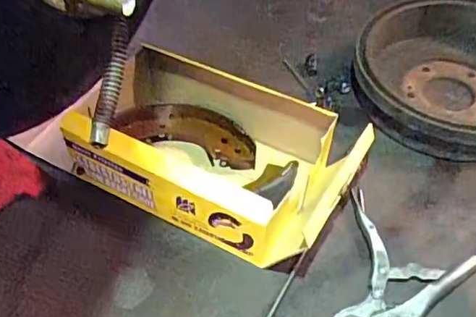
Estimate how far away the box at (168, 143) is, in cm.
65.9
